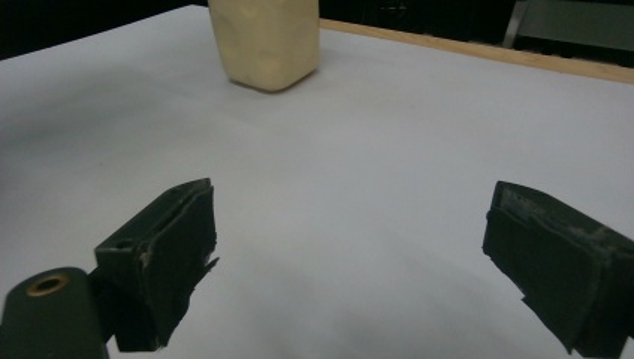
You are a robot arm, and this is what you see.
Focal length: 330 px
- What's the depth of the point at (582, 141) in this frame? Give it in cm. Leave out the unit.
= 23.7
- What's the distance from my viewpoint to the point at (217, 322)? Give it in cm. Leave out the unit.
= 15.2
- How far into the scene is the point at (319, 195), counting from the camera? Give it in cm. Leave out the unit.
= 21.1
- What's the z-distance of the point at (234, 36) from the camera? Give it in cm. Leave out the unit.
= 29.1
